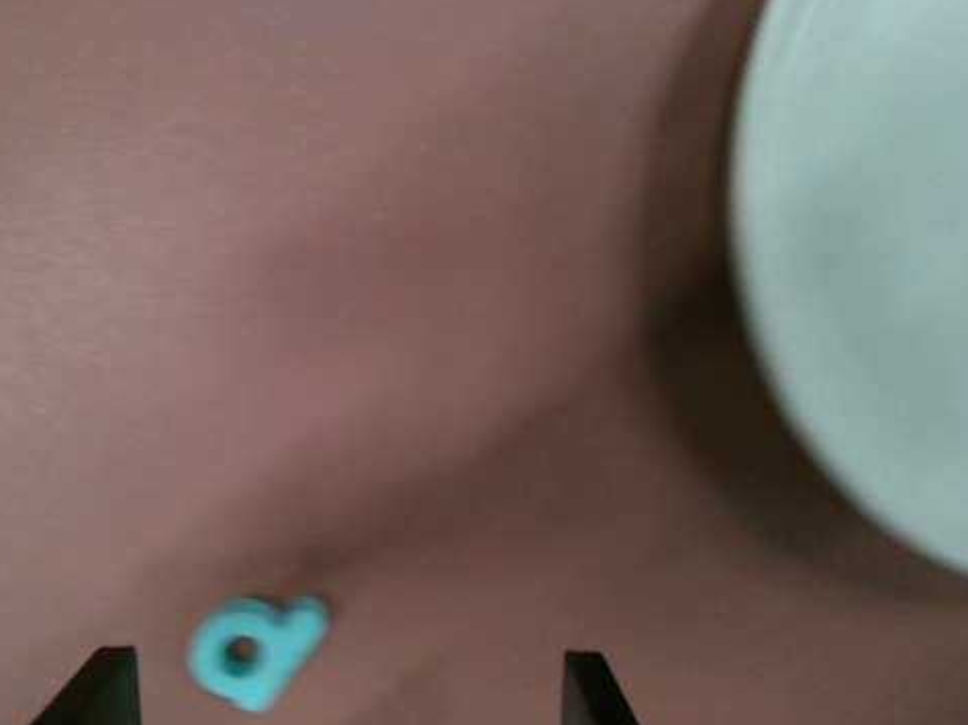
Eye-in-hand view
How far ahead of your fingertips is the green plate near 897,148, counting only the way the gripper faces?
35 millimeters

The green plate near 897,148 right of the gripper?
yes

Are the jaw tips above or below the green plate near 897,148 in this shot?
below

